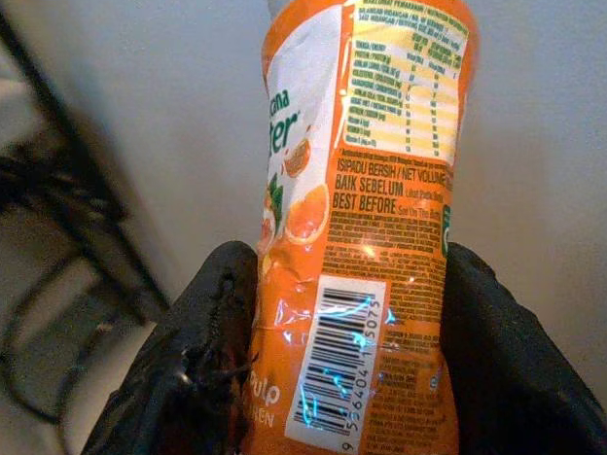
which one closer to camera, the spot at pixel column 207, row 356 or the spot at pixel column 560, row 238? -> the spot at pixel column 207, row 356
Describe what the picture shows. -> A black gripper holds a packaged drink with fruit pictures, a nutrition table and a barcode on its label, in front of a plain pale surface with blurry dark shapes to the left.
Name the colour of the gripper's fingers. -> Black
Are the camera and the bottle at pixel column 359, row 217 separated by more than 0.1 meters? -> no
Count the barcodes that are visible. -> One
